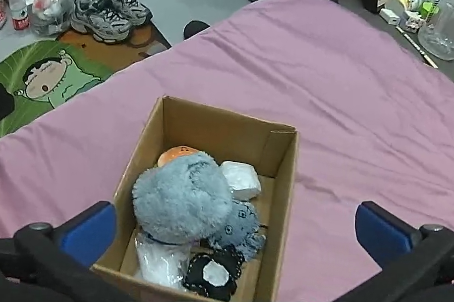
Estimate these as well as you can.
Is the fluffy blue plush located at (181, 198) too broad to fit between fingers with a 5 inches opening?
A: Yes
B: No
B
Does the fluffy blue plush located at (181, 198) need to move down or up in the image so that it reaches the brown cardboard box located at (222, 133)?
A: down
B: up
B
